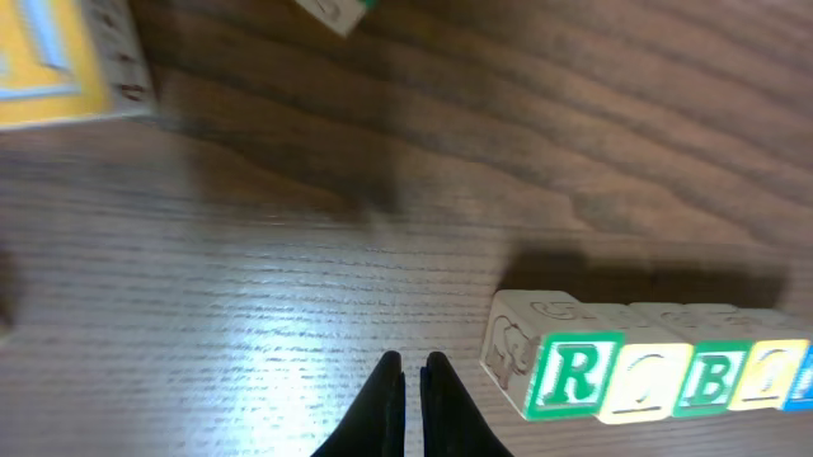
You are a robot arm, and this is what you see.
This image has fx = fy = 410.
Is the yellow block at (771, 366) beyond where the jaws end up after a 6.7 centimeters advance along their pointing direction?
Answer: no
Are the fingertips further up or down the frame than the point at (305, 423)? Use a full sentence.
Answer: In the frame, the fingertips appear further up.
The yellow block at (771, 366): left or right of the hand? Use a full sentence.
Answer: The yellow block at (771, 366) is positioned to the gripper's right.
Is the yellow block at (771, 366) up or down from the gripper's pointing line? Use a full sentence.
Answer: In the tool frame, pointing straight at the yellow block at (771, 366) requires the gripper to move down.
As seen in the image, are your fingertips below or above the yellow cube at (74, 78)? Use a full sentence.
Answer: In the image, the fingertips are below the yellow cube at (74, 78).
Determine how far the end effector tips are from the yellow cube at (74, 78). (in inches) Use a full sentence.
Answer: Distance from the claw tips to the yellow cube at (74, 78) is estimated at 3.4 inches.
